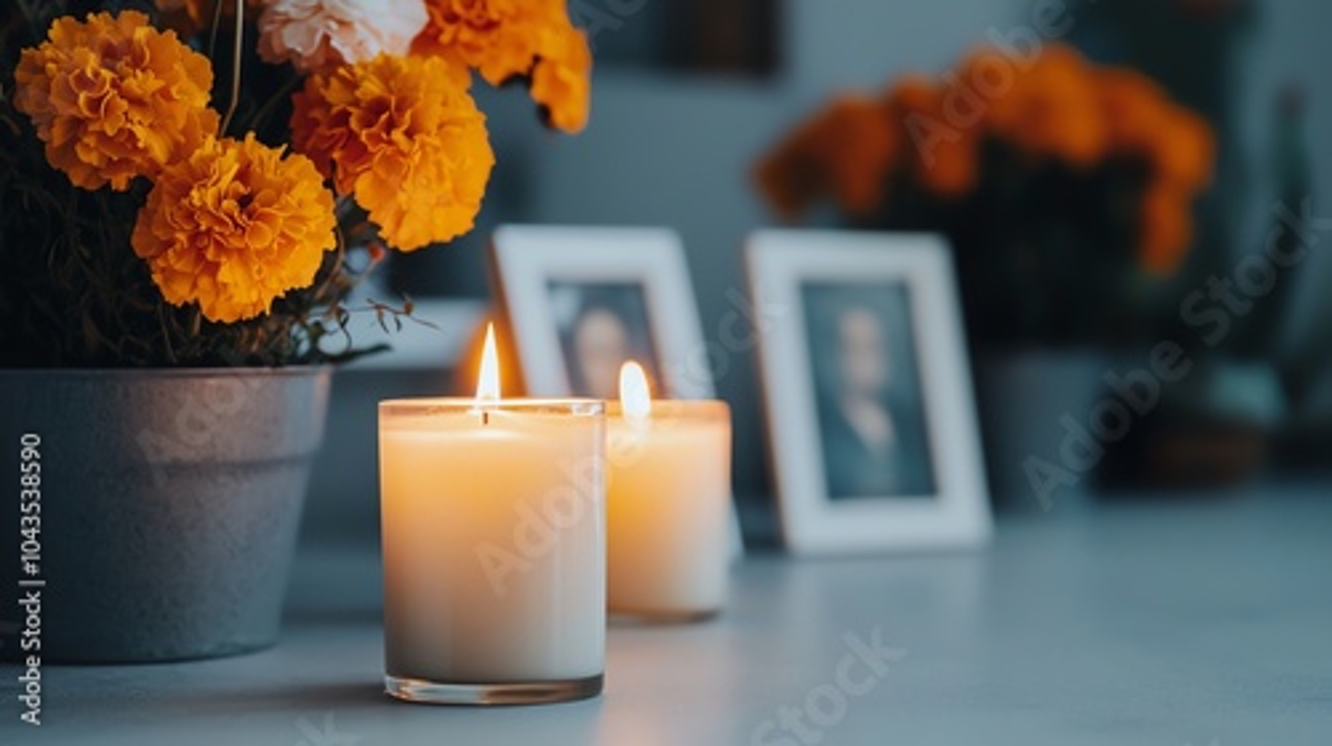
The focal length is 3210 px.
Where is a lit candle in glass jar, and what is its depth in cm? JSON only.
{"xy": [494, 547], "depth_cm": 118.1}
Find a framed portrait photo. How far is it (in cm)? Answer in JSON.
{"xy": [867, 392], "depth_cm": 165.0}
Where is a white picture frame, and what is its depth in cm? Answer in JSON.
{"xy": [603, 267], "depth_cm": 157.3}
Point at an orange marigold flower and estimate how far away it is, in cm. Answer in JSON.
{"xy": [235, 227], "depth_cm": 118.8}
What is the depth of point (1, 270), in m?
1.260
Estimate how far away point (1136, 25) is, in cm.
199.9
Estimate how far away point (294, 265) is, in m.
1.200
